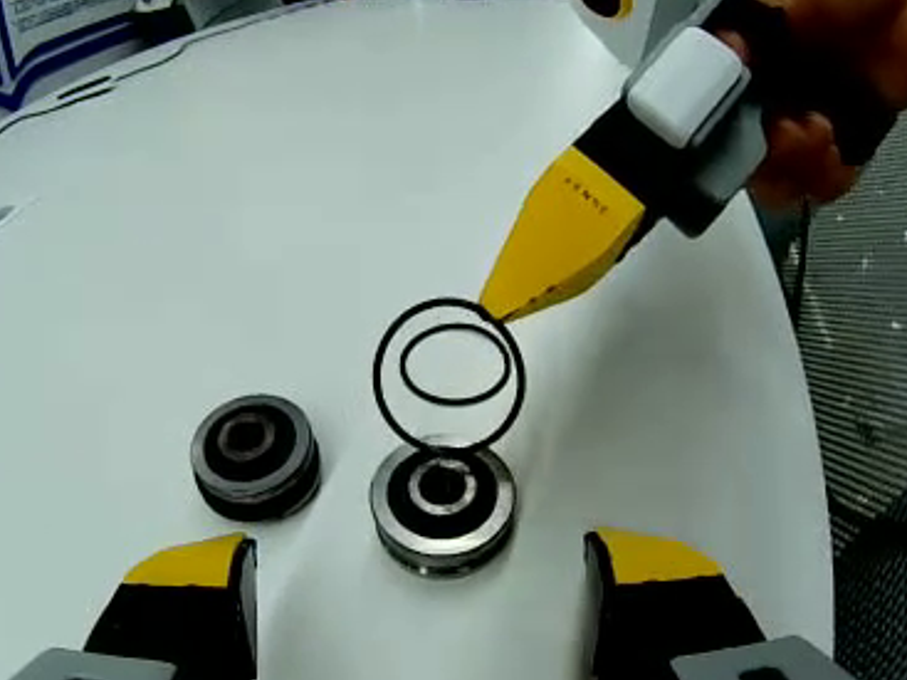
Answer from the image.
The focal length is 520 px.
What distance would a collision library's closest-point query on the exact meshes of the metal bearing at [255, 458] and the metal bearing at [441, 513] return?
22 mm
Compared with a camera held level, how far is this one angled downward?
43°
